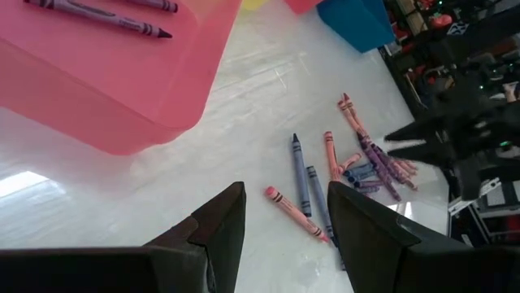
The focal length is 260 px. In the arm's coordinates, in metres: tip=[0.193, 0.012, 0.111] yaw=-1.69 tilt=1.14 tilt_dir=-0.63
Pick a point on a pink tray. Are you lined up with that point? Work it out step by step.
Pink tray: at (110, 84)
Spot straight below the gripper: (163, 237)
Offset right in the picture ≈ -0.061 m
Offset up in the picture ≈ 0.089 m
Picture right, in the arm's axes = (cos(yaw), sin(yaw)) = (cos(-1.69), sin(-1.69)) = (-0.119, -0.993)
Picture up, in the arm's axes = (-sin(yaw), cos(yaw)) = (0.993, -0.119)
Move = offset right × picture right + offset up × picture up = -0.061 × (-0.119, -0.993) + 0.089 × (0.993, -0.119) = (0.096, 0.050) m
Target = tip + move = (0.193, 0.012) + (0.096, 0.050) = (0.289, 0.062) m
Length of the move = √(0.096² + 0.050²) = 0.108 m
Lined up (within 0.02 m)? 0.108 ≥ 0.02, so no
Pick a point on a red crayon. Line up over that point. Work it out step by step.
Red crayon: at (273, 194)
Spot straight below the gripper: (163, 237)
Offset right in the picture ≈ 0.090 m
Offset up in the picture ≈ 0.053 m
Picture right, in the arm's axes = (cos(yaw), sin(yaw)) = (cos(-1.69), sin(-1.69)) = (-0.119, -0.993)
Picture up, in the arm's axes = (-sin(yaw), cos(yaw)) = (0.993, -0.119)
Move = offset right × picture right + offset up × picture up = 0.090 × (-0.119, -0.993) + 0.053 × (0.993, -0.119) = (0.042, -0.096) m
Target = tip + move = (0.193, 0.012) + (0.042, -0.096) = (0.235, -0.084) m
Length of the move = √(0.042² + (-0.096)²) = 0.105 m
Lined up to begin with (within 0.02 m)? 0.105 ≥ 0.02, so no
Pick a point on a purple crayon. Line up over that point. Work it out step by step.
Purple crayon: at (93, 12)
Spot straight below the gripper: (163, 237)
Offset right in the picture ≈ -0.088 m
Offset up in the picture ≈ 0.130 m
Picture right, in the arm's axes = (cos(yaw), sin(yaw)) = (cos(-1.69), sin(-1.69)) = (-0.119, -0.993)
Picture up, in the arm's axes = (-sin(yaw), cos(yaw)) = (0.993, -0.119)
Move = offset right × picture right + offset up × picture up = -0.088 × (-0.119, -0.993) + 0.130 × (0.993, -0.119) = (0.140, 0.072) m
Target = tip + move = (0.193, 0.012) + (0.140, 0.072) = (0.333, 0.084) m
Length of the move = √(0.140² + 0.072²) = 0.157 m
Lined up to begin with (within 0.02 m)? 0.157 ≥ 0.02, so no
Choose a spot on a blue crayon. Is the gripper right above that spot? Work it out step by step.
Blue crayon: at (296, 146)
Spot straight below the gripper: (163, 237)
Offset right in the picture ≈ 0.125 m
Offset up in the picture ≈ 0.118 m
Picture right, in the arm's axes = (cos(yaw), sin(yaw)) = (cos(-1.69), sin(-1.69)) = (-0.119, -0.993)
Picture up, in the arm's axes = (-sin(yaw), cos(yaw)) = (0.993, -0.119)
Move = offset right × picture right + offset up × picture up = 0.125 × (-0.119, -0.993) + 0.118 × (0.993, -0.119) = (0.102, -0.138) m
Target = tip + move = (0.193, 0.012) + (0.102, -0.138) = (0.295, -0.126) m
Length of the move = √(0.102² + (-0.138)²) = 0.172 m
Lined up (within 0.02 m)? 0.172 ≥ 0.02, so no
